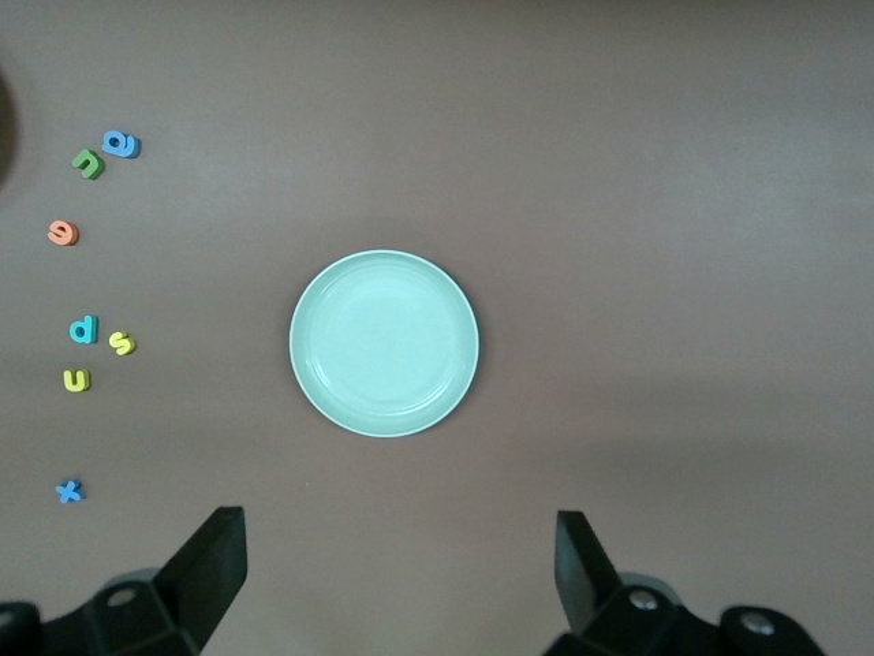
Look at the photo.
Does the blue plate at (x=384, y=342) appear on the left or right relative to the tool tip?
Left, that's it.
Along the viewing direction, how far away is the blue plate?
It's about 573 millimeters away.
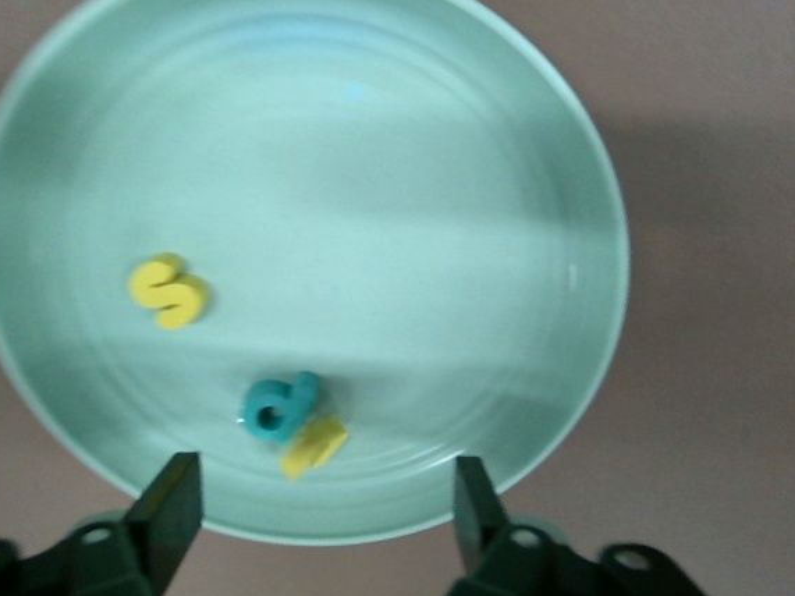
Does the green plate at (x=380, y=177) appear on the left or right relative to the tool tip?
Right, that's it.
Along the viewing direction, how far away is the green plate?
It's about 171 millimeters away.
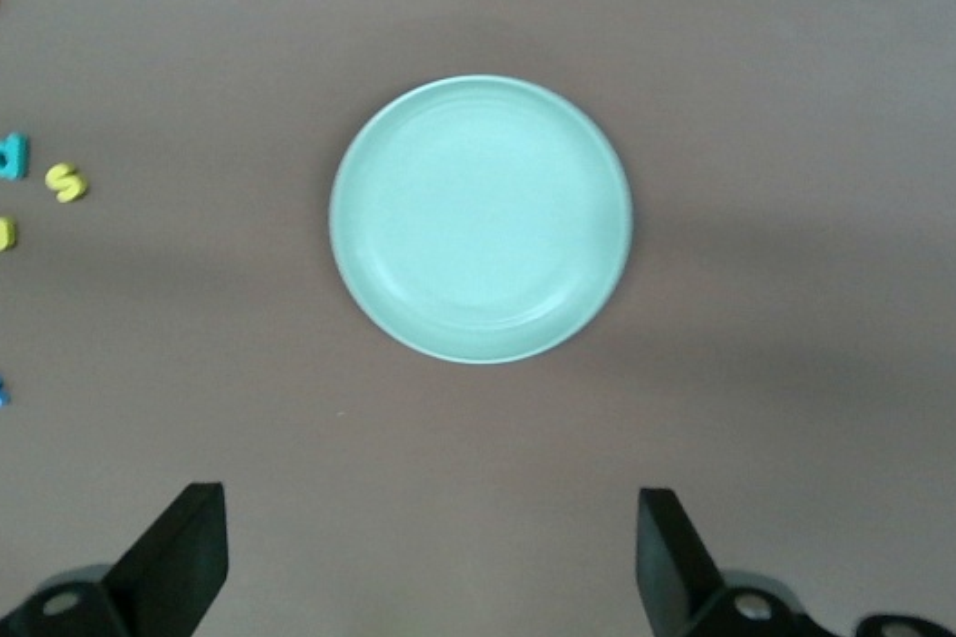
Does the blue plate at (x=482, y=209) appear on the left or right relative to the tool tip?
Right, that's it.
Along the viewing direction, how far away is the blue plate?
It's about 485 millimeters away.
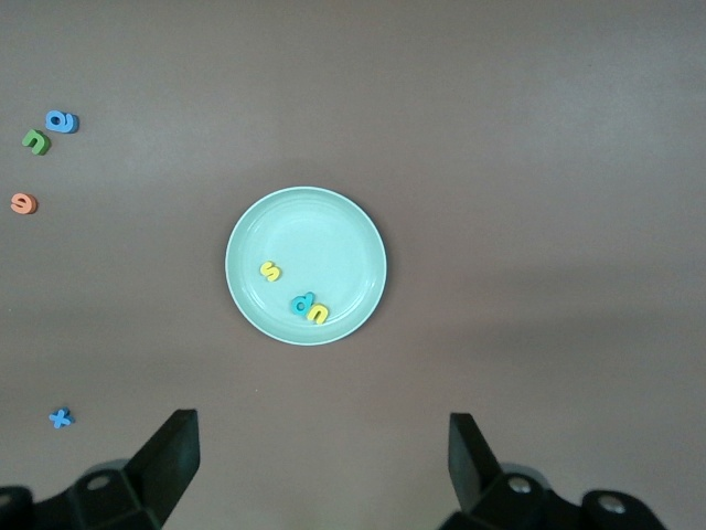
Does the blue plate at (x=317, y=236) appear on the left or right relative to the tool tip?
Left, that's it.
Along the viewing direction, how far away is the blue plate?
It's about 539 millimeters away.
